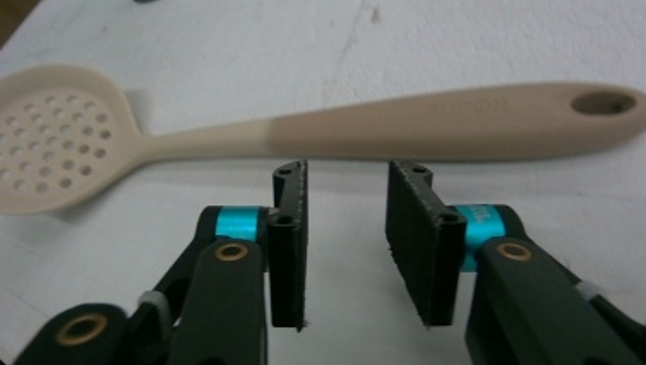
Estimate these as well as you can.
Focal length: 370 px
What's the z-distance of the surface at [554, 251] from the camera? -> 104 mm
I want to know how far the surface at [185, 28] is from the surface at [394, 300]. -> 251 mm
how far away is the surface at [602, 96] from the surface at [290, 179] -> 92 mm
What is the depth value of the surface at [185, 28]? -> 272 mm
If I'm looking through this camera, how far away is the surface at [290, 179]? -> 90 mm
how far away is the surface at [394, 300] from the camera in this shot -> 116 mm
